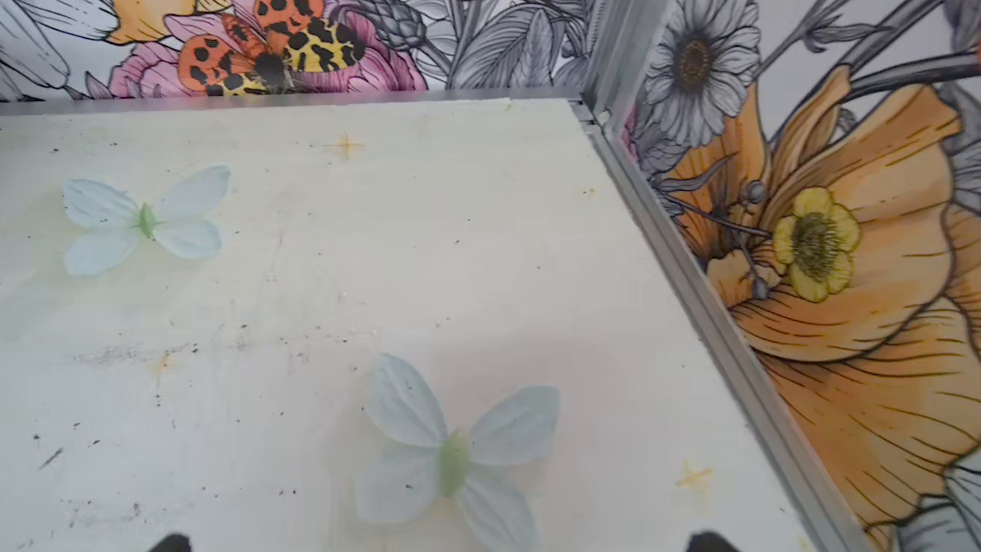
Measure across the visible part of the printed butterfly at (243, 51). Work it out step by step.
Actual span ≈ 13.4 cm
Opposite edges: (179, 76), (328, 19)
Span in pixels = √((328 - 179)² + (76 - 19)²) = 160 px
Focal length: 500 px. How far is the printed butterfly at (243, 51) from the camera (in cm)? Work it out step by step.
Depth = focal length × actual span / span in pixels = 500 × 13.4 / 160 = 41.9 cm
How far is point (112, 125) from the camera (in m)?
0.374
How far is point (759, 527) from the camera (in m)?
0.243
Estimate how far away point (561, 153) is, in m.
0.403
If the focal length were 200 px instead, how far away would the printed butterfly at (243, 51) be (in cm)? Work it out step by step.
Depth = focal length × actual span / span in pixels = 200 × 13.4 / 160 = 16.8 cm
